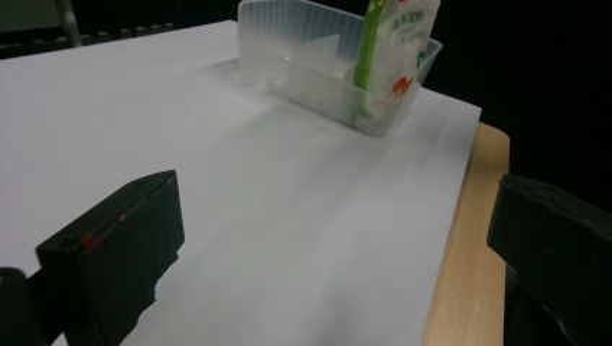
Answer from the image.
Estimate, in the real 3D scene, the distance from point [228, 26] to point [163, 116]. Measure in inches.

14.1 inches

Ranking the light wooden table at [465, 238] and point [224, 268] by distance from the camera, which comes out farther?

the light wooden table at [465, 238]

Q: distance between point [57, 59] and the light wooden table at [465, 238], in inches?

19.7 inches

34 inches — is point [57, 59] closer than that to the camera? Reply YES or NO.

YES

